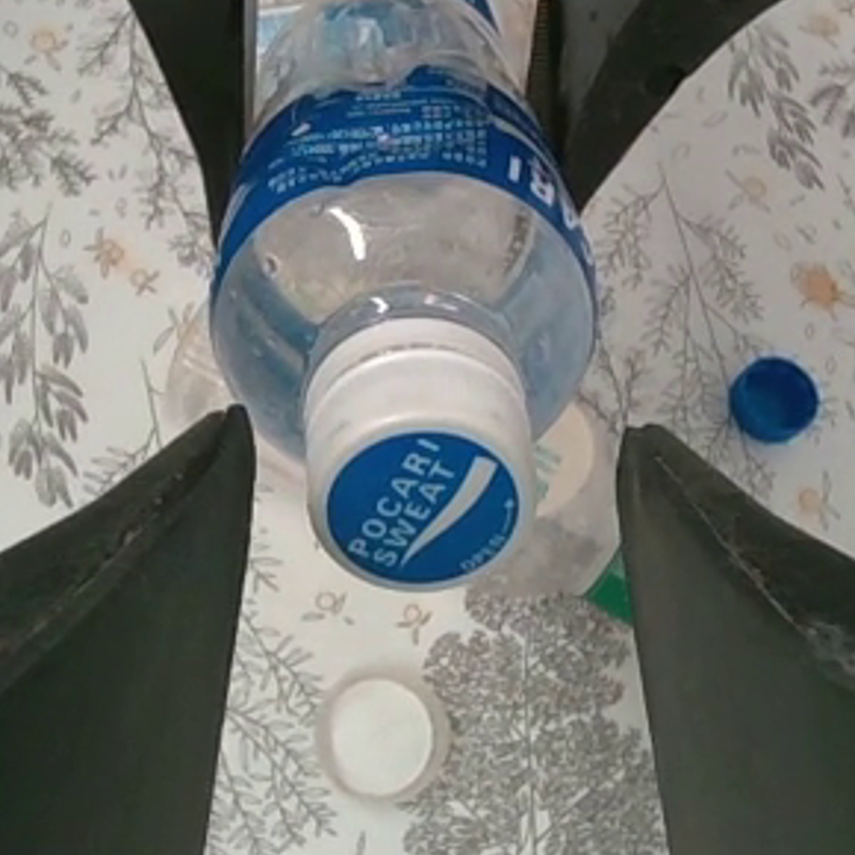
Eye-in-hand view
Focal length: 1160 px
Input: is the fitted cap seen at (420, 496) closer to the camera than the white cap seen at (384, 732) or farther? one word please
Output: closer
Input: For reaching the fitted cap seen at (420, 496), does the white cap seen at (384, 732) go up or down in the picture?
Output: up
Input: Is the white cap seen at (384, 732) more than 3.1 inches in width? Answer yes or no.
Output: No
